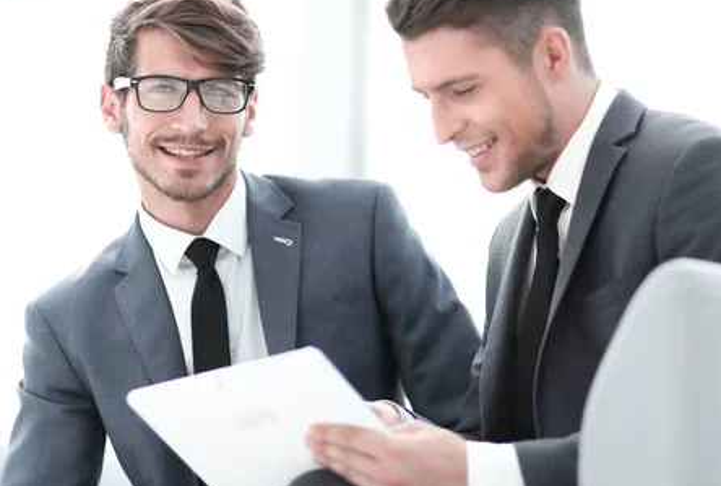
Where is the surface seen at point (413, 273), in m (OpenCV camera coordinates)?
(0.10, 0.06, 2.57)

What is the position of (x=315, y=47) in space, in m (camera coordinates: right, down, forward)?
(-0.12, -0.51, 3.53)

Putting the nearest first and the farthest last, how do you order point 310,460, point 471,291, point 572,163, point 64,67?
point 310,460 < point 572,163 < point 471,291 < point 64,67

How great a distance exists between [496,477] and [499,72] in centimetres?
64

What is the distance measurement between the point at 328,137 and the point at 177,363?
1184mm

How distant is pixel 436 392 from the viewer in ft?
8.11

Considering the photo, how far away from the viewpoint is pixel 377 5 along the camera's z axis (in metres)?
3.59

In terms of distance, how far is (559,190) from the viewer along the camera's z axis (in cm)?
205

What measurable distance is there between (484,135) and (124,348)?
90 cm

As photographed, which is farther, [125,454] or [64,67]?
[64,67]

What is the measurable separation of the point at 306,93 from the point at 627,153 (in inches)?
67.0

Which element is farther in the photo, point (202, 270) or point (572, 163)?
point (202, 270)

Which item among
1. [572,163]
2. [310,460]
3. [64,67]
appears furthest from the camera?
[64,67]

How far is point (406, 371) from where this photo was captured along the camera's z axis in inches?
100

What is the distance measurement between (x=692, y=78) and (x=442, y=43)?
1039mm

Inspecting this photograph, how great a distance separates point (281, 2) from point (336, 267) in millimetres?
1389

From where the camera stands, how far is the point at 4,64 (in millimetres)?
5034

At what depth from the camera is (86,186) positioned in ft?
14.8

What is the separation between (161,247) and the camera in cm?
263

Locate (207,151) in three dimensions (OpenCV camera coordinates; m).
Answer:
(-0.30, -0.18, 2.61)

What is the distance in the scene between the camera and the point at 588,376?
6.07ft

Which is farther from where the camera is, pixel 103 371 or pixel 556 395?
pixel 103 371

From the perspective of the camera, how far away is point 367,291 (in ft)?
8.46
